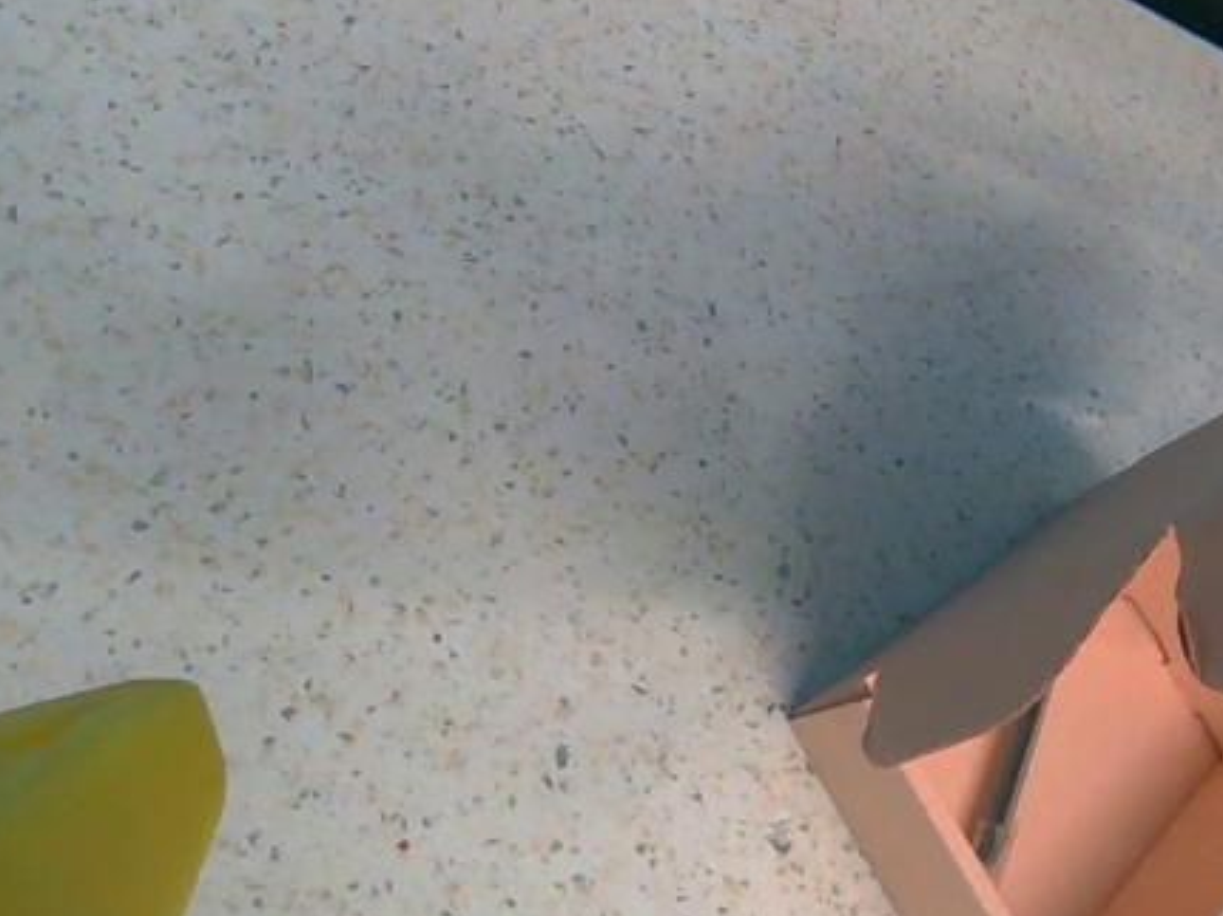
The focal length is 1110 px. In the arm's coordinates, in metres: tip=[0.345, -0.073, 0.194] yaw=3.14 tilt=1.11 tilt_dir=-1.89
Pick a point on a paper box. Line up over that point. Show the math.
Paper box: at (1059, 849)
Going straight down, the gripper lands at: (292, 890)
Offset right in the picture ≈ 0.217 m
Offset up in the picture ≈ 0.021 m
Picture right, in the arm's axes = (cos(yaw), sin(yaw)) = (cos(3.14), sin(3.14)) = (-1.000, 0.002)
Picture up, in the arm's axes = (-sin(yaw), cos(yaw)) = (-0.002, -1.000)
Move = offset right · picture right + offset up · picture up = 0.217 · (-1.000, 0.002) + 0.021 · (-0.002, -1.000) = (-0.217, -0.021) m
Target = tip + move = (0.345, -0.073) + (-0.217, -0.021) = (0.128, -0.094) m
Distance to move = √((-0.217)² + (-0.021)²) = 0.218 m
Lined up before moving (within 0.02 m)? 0.218 ≥ 0.02, so no
